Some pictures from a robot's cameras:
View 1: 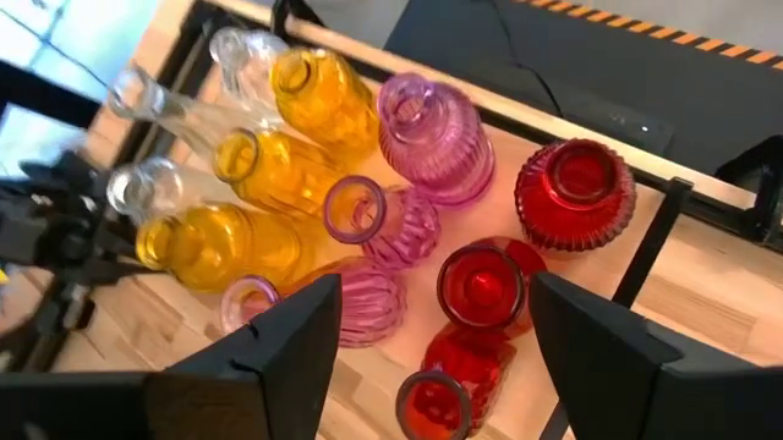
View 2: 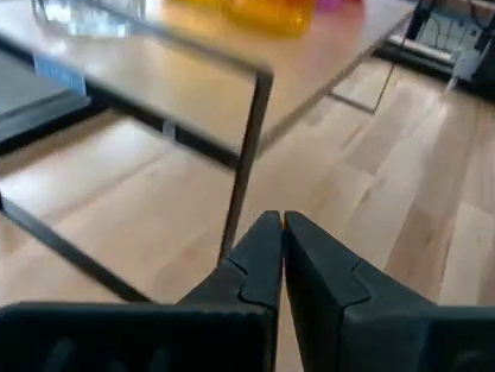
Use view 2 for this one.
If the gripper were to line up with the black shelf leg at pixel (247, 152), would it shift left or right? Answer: Left, no doubt.
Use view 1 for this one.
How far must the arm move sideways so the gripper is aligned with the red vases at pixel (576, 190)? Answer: It's 65 mm to the right.
